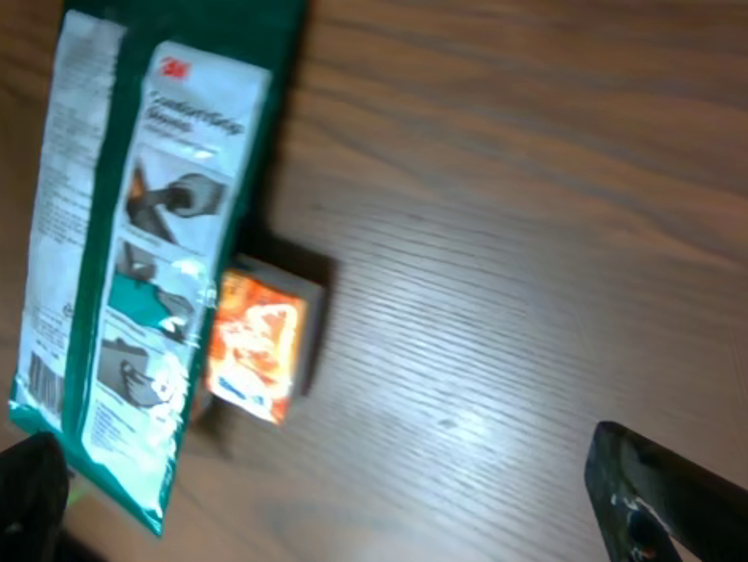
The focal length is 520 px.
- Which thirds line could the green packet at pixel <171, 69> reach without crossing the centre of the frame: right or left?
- Left.
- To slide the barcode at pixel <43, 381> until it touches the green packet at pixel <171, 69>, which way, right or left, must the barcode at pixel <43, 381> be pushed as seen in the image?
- Right.
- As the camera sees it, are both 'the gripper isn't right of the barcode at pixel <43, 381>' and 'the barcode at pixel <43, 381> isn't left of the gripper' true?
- No.
